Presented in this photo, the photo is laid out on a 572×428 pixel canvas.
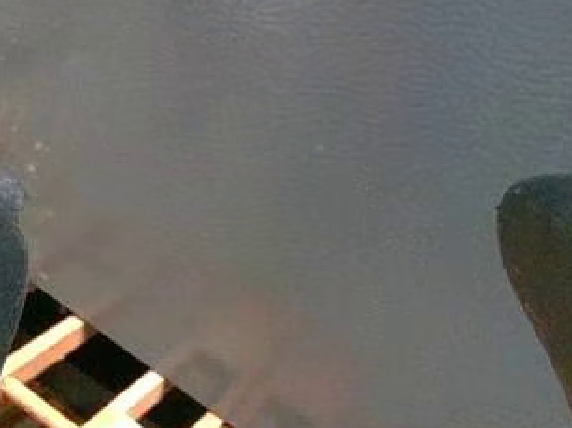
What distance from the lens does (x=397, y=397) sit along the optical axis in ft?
0.869

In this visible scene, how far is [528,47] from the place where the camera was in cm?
20.3

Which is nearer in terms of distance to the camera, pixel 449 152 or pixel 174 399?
pixel 449 152

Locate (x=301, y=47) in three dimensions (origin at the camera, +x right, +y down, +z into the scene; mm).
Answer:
(5, -52, 233)

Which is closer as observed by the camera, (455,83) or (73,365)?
(455,83)

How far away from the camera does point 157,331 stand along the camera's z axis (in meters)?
0.309

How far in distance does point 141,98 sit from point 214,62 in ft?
0.117

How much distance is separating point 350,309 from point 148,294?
88 millimetres

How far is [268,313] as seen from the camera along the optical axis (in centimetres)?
27.8

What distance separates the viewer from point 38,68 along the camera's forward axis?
0.288 m

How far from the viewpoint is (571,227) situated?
0.089 metres

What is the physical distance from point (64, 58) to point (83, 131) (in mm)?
30

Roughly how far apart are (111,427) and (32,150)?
0.116m

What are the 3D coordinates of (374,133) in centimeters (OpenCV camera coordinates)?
(2.7, -2.5, 23.3)

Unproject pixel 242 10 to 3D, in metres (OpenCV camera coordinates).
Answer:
(-0.014, -0.066, 0.238)

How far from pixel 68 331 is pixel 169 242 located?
72mm

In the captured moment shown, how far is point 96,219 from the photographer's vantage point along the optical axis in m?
0.303

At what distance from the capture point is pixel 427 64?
21.7cm

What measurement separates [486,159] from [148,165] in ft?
0.407

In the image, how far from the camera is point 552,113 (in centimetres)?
20.7

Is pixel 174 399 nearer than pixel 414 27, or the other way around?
pixel 414 27
